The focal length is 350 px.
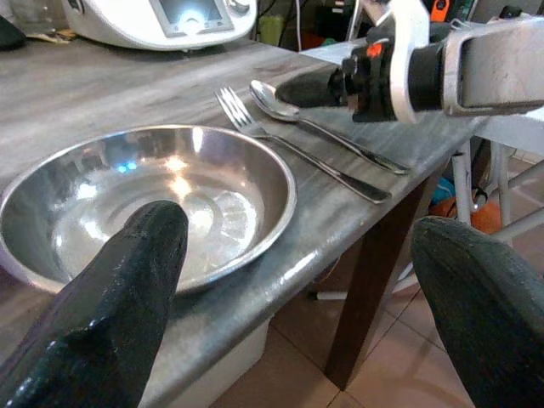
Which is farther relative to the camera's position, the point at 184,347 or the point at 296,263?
the point at 296,263

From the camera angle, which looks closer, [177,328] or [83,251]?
[177,328]

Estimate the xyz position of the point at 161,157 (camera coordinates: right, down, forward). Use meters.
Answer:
(-0.080, -0.032, 0.241)

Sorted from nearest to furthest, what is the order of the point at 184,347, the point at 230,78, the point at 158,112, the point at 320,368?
1. the point at 184,347
2. the point at 158,112
3. the point at 230,78
4. the point at 320,368

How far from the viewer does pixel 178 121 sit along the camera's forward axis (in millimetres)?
331

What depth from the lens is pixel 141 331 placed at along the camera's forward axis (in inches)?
2.73

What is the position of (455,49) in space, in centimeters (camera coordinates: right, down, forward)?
(10.7, -9.2, 20.7)

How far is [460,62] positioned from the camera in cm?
20.7

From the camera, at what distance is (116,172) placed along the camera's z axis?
0.226 m

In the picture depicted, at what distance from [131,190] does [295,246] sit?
0.367 feet

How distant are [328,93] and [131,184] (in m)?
0.164

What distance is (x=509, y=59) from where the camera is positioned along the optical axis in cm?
19.6

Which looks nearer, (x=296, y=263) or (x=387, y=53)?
(x=296, y=263)

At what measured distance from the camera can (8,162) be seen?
0.835ft

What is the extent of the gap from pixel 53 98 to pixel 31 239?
0.261 meters

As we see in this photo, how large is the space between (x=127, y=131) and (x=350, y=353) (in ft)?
2.148

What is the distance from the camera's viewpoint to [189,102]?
370mm

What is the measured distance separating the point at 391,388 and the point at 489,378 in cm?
89.0

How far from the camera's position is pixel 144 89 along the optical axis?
1.294 feet

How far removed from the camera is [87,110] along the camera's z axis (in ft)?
1.120

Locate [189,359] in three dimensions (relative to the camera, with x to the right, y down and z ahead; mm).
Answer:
(-38, 67, 149)

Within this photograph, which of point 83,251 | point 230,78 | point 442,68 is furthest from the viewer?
point 230,78

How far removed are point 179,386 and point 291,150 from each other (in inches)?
7.82
